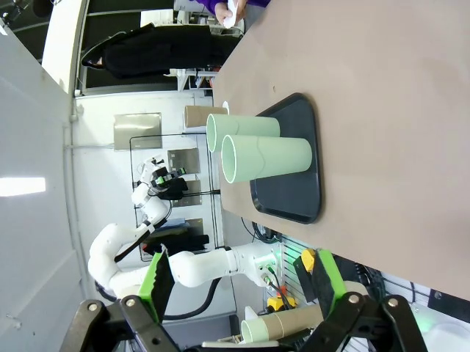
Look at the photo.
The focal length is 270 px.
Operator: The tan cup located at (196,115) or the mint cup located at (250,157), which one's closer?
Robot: The mint cup.
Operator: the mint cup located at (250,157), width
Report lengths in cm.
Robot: 7.0 cm.
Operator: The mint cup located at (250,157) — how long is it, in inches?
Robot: 6.8 in.
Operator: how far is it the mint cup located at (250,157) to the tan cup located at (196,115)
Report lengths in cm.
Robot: 56.0 cm.
